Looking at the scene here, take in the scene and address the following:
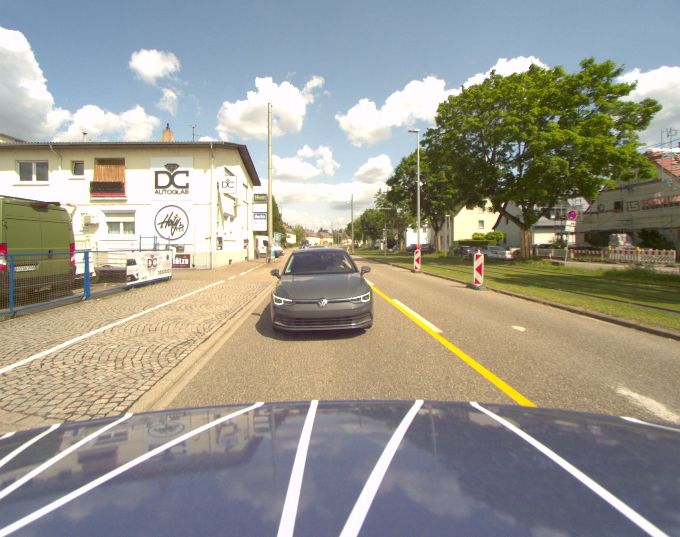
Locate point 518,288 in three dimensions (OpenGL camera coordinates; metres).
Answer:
(6.21, -0.67, -11.57)

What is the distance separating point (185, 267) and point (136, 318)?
11.7 meters

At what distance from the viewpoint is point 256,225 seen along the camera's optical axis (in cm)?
2762

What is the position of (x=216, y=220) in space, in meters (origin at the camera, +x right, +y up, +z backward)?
(-7.22, 2.79, -17.28)

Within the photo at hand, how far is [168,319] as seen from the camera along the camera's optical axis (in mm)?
6531

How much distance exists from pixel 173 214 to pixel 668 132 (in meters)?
38.3

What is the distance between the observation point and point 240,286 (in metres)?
11.9

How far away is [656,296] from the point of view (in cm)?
1062

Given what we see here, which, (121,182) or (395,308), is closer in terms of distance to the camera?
(395,308)

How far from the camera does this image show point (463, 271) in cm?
1855

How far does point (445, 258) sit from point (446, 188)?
984 cm

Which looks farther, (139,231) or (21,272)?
(139,231)

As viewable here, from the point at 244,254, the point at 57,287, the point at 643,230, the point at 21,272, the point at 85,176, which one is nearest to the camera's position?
the point at 21,272

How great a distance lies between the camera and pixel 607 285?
13.1 m

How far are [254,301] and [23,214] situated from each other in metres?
5.88

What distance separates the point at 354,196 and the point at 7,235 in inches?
1907

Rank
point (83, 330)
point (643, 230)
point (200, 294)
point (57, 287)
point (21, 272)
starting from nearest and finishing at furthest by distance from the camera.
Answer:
1. point (83, 330)
2. point (21, 272)
3. point (57, 287)
4. point (200, 294)
5. point (643, 230)

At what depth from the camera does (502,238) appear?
150ft

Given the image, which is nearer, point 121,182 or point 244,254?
point 121,182

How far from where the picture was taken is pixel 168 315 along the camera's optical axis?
6914 millimetres

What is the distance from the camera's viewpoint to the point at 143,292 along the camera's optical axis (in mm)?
9664

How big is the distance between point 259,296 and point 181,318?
11.1 feet

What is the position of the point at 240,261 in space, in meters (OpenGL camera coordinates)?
(-7.62, 0.53, -22.75)
